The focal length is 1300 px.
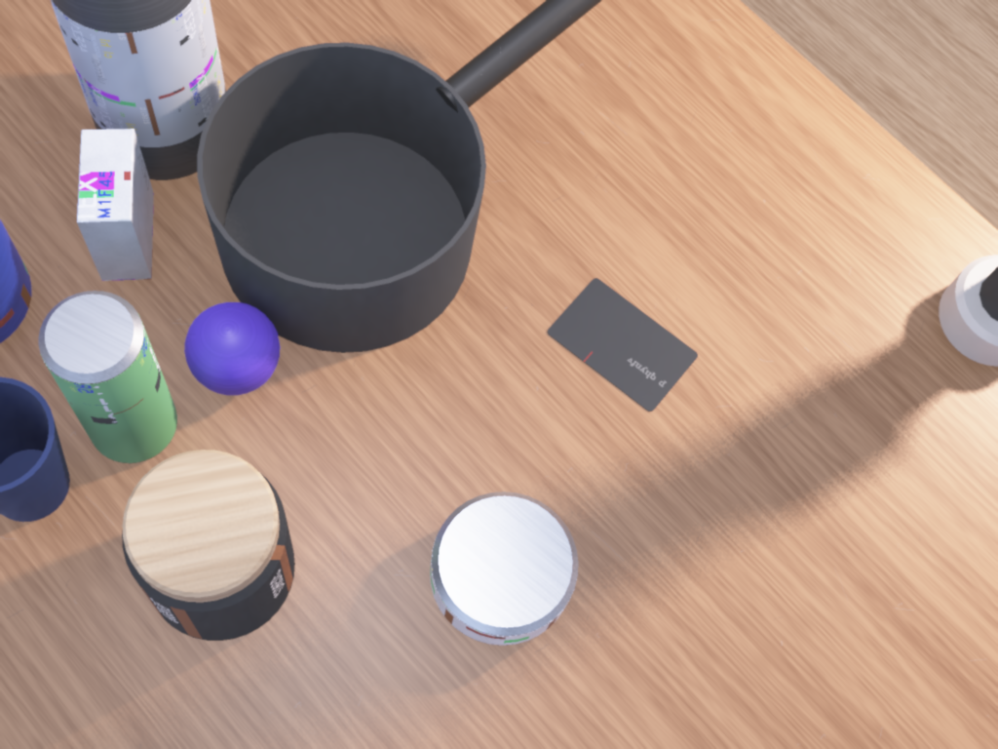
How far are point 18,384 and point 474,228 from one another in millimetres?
276

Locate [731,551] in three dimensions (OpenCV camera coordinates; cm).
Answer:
(14.2, 10.8, 79.5)

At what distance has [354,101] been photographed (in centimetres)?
85.2

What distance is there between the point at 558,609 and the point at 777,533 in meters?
0.156

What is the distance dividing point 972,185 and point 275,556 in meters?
1.393

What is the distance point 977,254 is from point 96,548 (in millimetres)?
608

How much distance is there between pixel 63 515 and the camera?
0.769m

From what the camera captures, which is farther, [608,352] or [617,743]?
[608,352]

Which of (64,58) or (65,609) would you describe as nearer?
(65,609)

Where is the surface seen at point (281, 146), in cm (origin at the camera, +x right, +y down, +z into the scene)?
(-14.6, -15.3, 87.2)

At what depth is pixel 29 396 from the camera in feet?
2.337

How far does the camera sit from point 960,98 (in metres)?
1.845

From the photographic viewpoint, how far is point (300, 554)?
0.772m

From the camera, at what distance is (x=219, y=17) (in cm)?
91.5

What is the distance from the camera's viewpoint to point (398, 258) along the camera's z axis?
0.849 metres

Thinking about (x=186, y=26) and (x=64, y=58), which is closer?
(x=186, y=26)

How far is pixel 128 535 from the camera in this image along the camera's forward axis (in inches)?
26.15

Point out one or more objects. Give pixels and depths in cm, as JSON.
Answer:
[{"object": "jar", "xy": [209, 544], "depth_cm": 66.6}, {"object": "can", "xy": [503, 568], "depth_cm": 74.3}]
